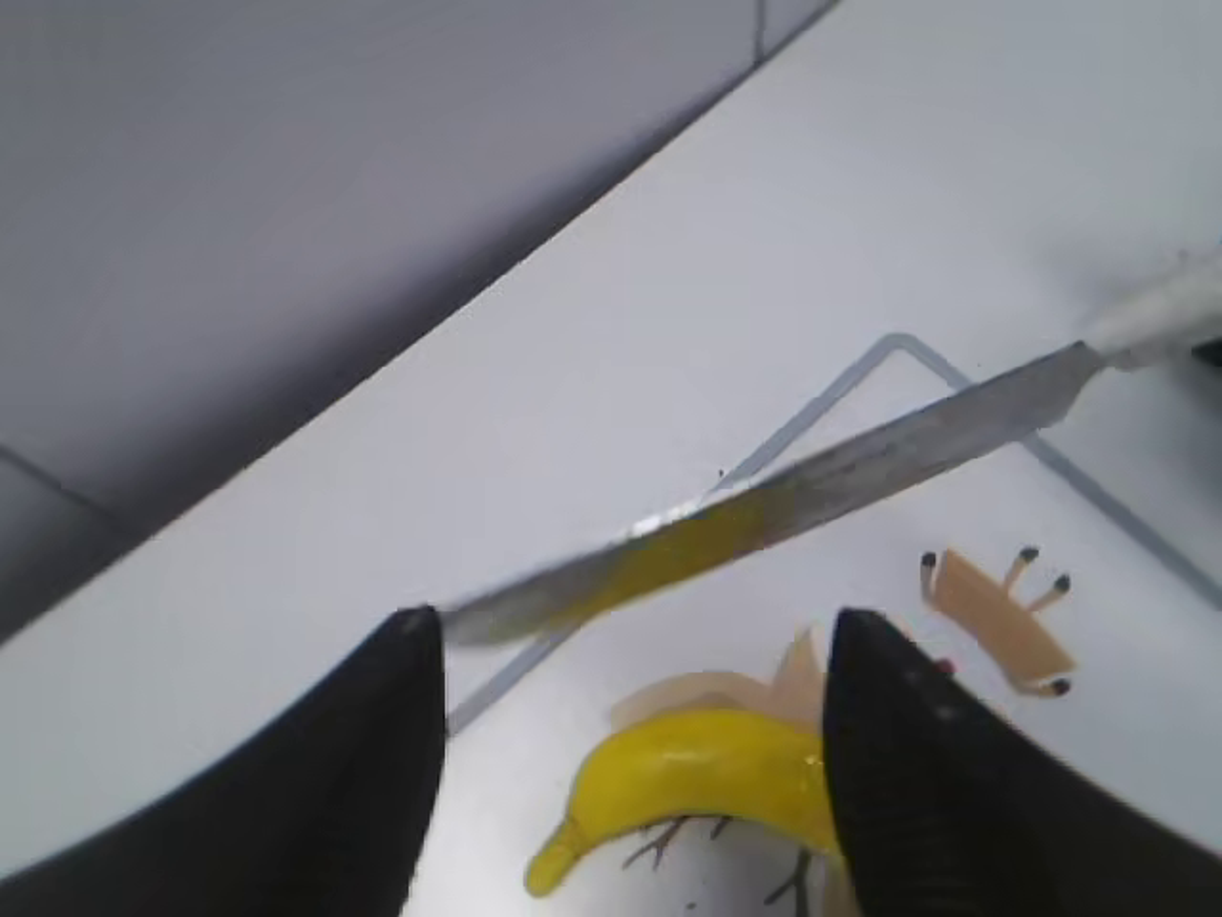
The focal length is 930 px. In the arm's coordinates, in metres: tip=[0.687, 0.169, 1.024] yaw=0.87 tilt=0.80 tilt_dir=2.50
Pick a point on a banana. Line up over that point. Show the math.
Banana: at (709, 782)
Going straight down, the gripper lands at: (658, 807)
Offset right in the picture: about 0.017 m
Offset up in the picture: about 0.008 m
Picture right, in the arm's axes = (cos(yaw), sin(yaw)) = (cos(0.87), sin(0.87)) = (0.645, 0.764)
Picture up, in the arm's axes = (-sin(yaw), cos(yaw)) = (-0.764, 0.645)
Move = offset right * picture right + offset up * picture up = 0.017 * (0.645, 0.764) + 0.008 * (-0.764, 0.645) = (0.005, 0.018) m
Goal = tip + move = (0.687, 0.169) + (0.005, 0.018) = (0.692, 0.187) m
Length of the move = sqrt(0.005^2 + 0.018^2) = 0.019 m
Already lined up (within 0.02 m)? 0.019 < 0.02, so yes
